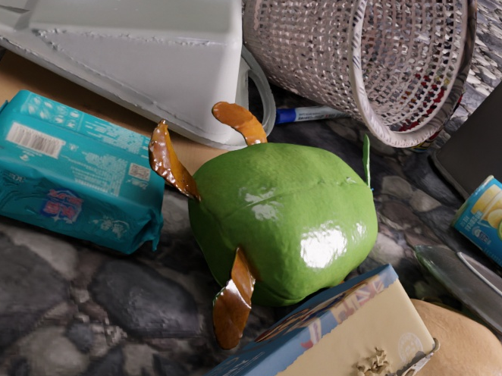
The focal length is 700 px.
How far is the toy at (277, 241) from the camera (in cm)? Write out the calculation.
Endpoints: (218, 102), (294, 304)
Actual span ≈ 16.3 cm
Apparent span = sqrt((294 - 218)^2 + (304 - 102)^2) = 216 px
Distance from the camera = focal length * actual span / apparent span = 700 * 16.3 / 216 = 52.8 cm
